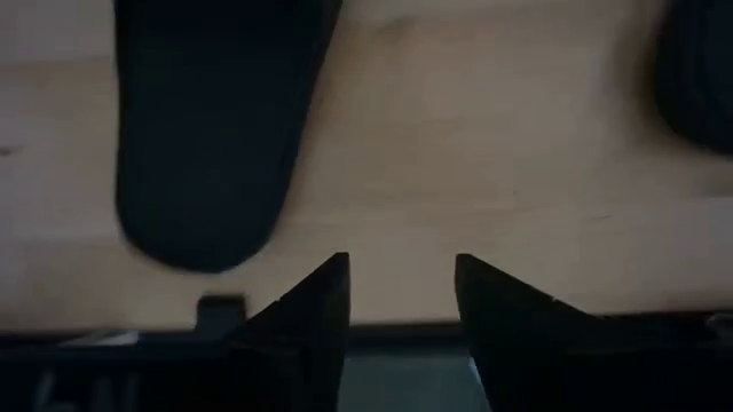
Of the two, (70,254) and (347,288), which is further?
(70,254)

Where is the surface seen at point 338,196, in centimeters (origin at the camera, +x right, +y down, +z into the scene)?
(-1.6, -0.7, 19.7)

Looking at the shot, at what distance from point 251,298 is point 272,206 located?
59 mm

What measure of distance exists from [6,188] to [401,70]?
234 mm

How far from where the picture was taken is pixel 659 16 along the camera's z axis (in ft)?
0.545

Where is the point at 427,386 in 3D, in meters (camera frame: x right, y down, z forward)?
(0.034, 0.104, 0.217)

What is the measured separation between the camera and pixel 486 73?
17.8 cm

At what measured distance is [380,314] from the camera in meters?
0.209

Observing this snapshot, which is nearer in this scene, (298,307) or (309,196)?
(298,307)

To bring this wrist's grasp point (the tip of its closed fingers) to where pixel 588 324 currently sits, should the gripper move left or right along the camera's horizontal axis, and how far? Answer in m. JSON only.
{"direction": "right", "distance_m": 0.028}

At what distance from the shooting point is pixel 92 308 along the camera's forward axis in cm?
22.5

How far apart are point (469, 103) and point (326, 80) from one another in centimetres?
7.1

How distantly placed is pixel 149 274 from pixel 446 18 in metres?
0.213

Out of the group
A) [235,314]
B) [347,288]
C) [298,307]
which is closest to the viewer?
[298,307]

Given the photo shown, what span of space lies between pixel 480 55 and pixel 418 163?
59 mm

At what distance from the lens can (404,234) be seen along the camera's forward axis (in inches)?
7.80

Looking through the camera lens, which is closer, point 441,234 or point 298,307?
point 298,307

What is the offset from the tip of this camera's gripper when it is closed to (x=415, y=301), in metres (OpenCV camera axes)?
(0.015, 0.032, 0.096)

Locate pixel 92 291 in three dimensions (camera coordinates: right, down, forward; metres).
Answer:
(-0.168, 0.050, 0.222)

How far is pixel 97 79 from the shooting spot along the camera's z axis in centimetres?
19.4

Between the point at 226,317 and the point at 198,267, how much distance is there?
0.110 ft

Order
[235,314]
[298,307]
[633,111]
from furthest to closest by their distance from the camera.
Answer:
[235,314] → [633,111] → [298,307]

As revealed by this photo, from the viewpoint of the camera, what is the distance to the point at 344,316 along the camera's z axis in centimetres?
9.2

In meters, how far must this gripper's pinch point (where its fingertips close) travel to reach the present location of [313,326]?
0.050

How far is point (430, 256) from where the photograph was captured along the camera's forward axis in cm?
20.0

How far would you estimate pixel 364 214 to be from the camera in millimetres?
198

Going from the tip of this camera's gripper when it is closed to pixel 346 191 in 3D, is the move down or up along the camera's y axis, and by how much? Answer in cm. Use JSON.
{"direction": "up", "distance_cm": 2.8}
